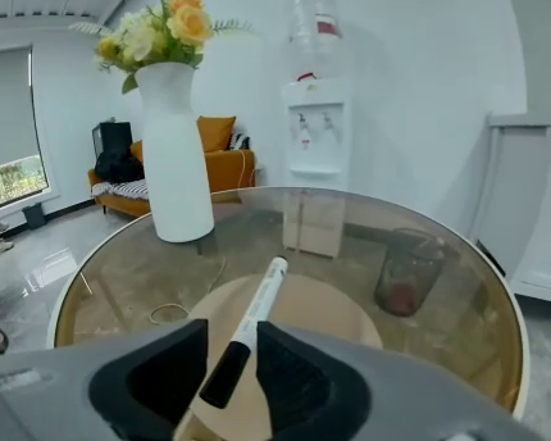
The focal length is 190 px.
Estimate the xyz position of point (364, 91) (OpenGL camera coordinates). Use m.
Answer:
(0.498, 0.673, -0.914)

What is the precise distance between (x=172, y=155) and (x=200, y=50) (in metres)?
0.144

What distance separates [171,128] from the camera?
0.205 m

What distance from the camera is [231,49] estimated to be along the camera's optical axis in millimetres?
1084

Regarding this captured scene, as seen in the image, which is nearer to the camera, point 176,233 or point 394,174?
point 176,233

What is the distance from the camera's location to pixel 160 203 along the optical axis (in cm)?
23.6

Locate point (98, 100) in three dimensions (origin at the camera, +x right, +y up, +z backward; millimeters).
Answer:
(-2438, 1784, -1778)

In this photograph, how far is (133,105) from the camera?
170.1 centimetres

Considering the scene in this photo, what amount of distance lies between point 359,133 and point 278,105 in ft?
1.690

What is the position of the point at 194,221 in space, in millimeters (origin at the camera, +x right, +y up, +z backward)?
(-115, -1, -258)

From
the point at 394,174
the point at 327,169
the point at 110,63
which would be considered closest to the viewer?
the point at 110,63

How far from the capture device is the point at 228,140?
127.8 cm

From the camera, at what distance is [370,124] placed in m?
0.971

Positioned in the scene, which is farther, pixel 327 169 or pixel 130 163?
pixel 130 163

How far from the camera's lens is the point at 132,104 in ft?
5.604

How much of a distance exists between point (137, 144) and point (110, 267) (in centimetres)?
217.2

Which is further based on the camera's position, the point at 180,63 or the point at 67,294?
the point at 180,63

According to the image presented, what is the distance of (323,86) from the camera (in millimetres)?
738

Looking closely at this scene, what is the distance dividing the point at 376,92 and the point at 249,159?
846 mm

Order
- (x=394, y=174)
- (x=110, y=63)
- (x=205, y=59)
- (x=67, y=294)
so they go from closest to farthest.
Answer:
(x=67, y=294) → (x=110, y=63) → (x=394, y=174) → (x=205, y=59)

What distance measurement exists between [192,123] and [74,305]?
0.264 meters

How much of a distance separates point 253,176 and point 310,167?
546 mm

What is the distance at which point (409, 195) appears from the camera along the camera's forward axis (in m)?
1.015
